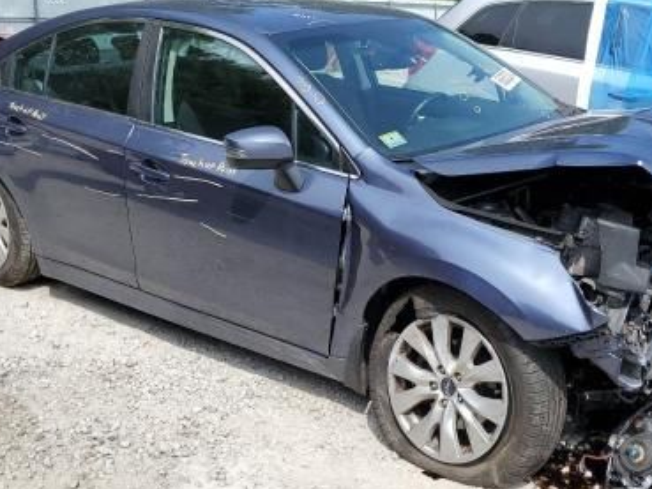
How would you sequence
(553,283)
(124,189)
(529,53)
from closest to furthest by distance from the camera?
(553,283) → (124,189) → (529,53)

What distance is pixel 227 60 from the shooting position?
158 inches

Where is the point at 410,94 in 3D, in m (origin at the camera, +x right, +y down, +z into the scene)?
(0.37, -0.66, 3.96)

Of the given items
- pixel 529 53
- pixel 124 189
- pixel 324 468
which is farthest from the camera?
pixel 529 53

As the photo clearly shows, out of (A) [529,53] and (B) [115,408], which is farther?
(A) [529,53]

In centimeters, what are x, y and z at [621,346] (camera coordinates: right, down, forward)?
(101, 35, 305)

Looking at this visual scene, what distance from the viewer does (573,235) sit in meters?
3.15

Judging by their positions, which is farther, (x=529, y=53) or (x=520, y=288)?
(x=529, y=53)

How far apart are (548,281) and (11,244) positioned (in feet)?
10.5

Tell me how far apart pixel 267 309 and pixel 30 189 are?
5.55 feet

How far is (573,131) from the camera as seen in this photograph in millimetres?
3679

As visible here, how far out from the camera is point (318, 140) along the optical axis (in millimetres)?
3641

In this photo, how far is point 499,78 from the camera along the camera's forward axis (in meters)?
4.46

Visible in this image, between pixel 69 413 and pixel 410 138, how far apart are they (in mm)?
1889

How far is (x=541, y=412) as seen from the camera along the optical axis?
3132mm

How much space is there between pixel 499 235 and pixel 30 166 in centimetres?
265

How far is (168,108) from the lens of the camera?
4.18m

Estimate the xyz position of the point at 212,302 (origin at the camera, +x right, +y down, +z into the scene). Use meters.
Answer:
(-0.50, 0.26, 4.02)

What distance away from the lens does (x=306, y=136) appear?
3681 mm

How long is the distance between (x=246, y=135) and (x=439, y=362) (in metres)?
1.14

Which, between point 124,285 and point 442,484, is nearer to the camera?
point 442,484

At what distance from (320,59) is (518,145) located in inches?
37.8

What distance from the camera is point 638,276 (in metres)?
3.05
